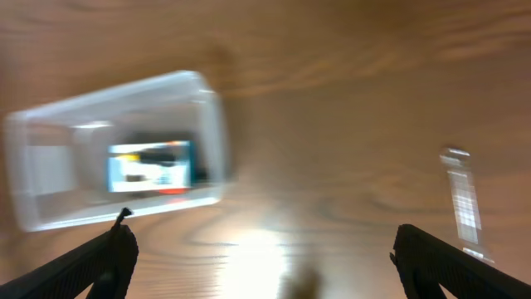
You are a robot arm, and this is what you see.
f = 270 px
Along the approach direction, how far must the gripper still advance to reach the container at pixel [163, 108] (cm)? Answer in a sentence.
Along the gripper's pointing direction, the container at pixel [163, 108] lies ahead of the fingertips by 38.9 centimeters.

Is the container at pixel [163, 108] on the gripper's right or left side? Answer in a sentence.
To bring the tool in line with the container at pixel [163, 108], nudge it left.

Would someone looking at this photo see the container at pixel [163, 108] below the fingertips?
No.

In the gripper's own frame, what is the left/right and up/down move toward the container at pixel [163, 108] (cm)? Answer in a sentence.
The gripper should go 18.0 centimeters to the left and 6.2 centimeters down.

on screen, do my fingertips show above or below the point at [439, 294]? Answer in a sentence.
The fingertips appear above the point at [439, 294] in the frame.

